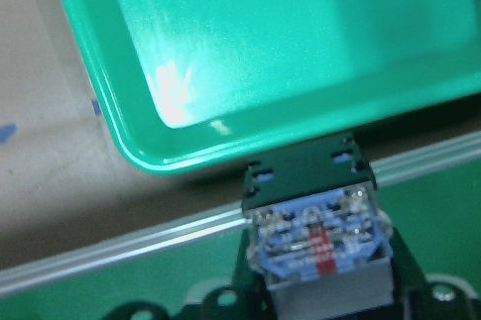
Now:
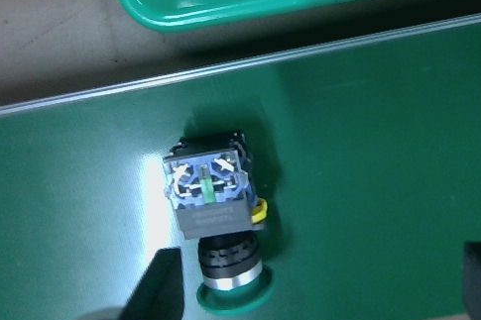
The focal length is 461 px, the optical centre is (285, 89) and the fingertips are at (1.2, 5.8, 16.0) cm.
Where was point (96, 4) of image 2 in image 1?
[96, 147]
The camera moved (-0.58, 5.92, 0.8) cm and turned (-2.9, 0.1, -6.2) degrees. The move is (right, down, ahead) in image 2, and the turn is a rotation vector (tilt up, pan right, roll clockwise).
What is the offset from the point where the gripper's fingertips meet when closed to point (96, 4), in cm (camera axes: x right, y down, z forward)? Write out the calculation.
Match in image 1: (96, 147)
Lens distortion: small
Without the rotation = (96, 147) rotated by (2.9, -0.1, 6.2) degrees = (92, 103)
Disparity in y = 103 - 4 = 99 px
Pixels from centre = 103 - 89 = 14 px
Depth = (focal length * move down - pixels from centre * move ahead) / disparity = (461 * 5.92 - 14 * 0.8) / 99 = (2729.12 - 11.2) / 99 = 2717.92 / 99 = 27.5 cm
Right of the camera = (x - centre x) * depth / focal length = (96 - 285) * 27.5 / 461 = -11.3 cm
Down from the camera = (y - centre y) * depth / focal length = (4 - 89) * 27.5 / 461 = -5.1 cm
From the fingertips = (right, down, depth) - fingertips = (-11.3, -5.1, 27.5) - (1.2, 5.8, 16.0) = (-12.5, -10.9, 11.5) cm
Between the fingers? no
